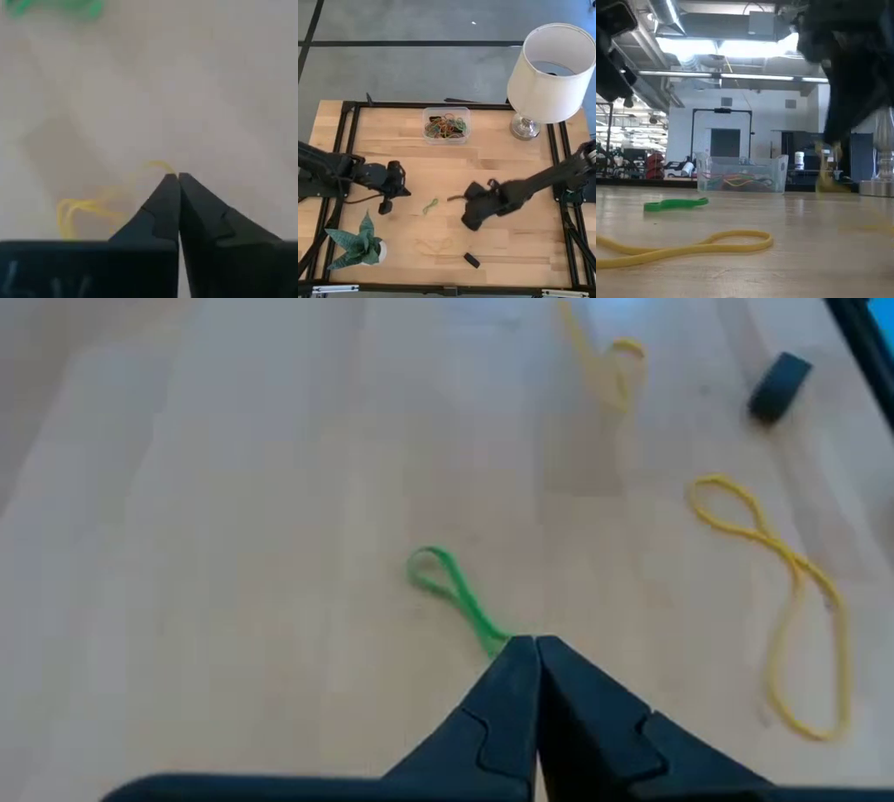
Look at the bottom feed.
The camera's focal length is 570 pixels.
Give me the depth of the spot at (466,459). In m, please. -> About 0.288 m
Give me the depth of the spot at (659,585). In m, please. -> About 0.263 m
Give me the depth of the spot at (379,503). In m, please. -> About 0.268 m
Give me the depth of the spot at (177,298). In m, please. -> About 0.323 m
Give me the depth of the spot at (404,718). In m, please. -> About 0.218 m
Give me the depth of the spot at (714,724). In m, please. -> About 0.231 m
